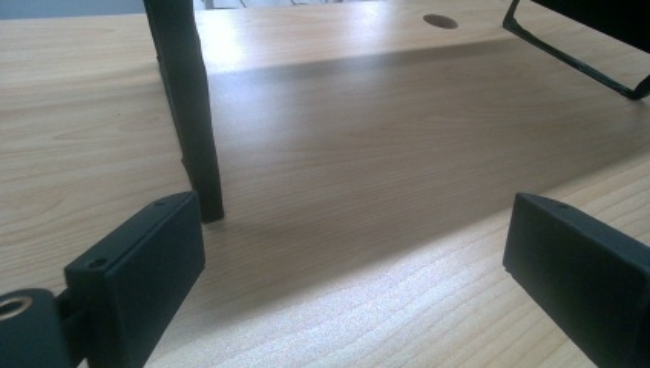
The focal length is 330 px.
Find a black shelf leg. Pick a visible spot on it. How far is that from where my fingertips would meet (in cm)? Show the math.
Where the fingertips would meet: pixel (355, 203), depth ~ 11.2 cm
Black shelf leg: pixel (187, 115), depth ~ 11.2 cm
Forward = object depth - fingertip depth = 11.2 - 11.2 = 0.0 cm
Right of the fingertips ~ -5.6 cm
Down from the fingertips ~ -3.0 cm
Straight-line distance = sqrt(forward**2 + right**2 + down**2) = sqrt(0.0**2 + (-5.6)**2 + (-3.0)**2) = 6.4 cm
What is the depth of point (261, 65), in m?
0.284
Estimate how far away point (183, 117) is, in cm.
11.2
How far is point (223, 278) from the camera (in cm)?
14.8
